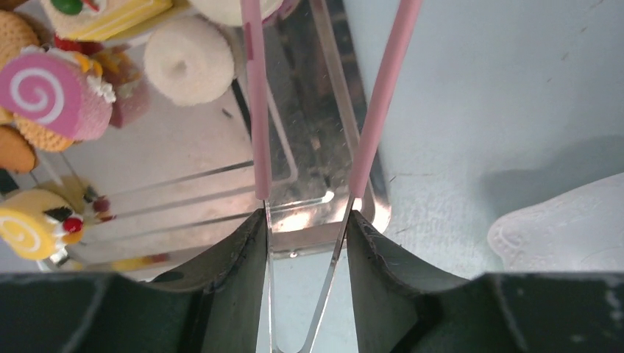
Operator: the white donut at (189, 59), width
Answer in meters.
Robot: 0.055
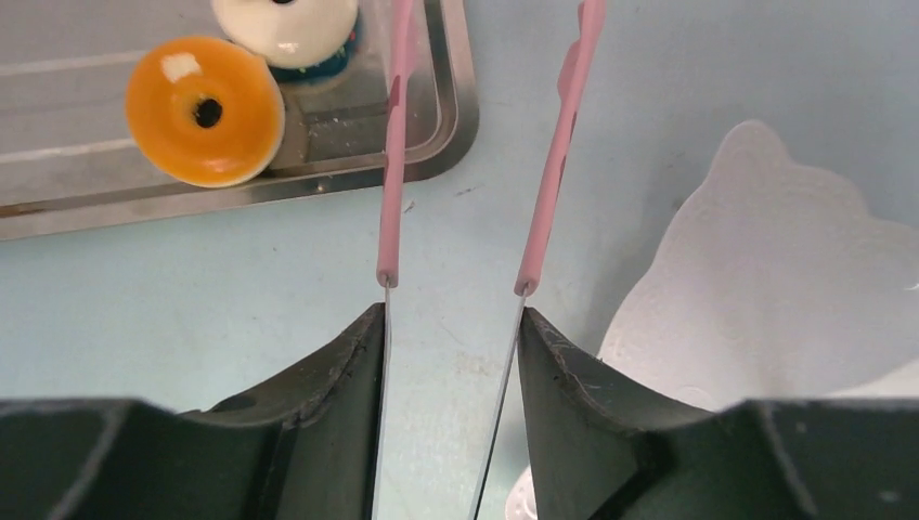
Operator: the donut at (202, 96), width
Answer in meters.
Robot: 0.069
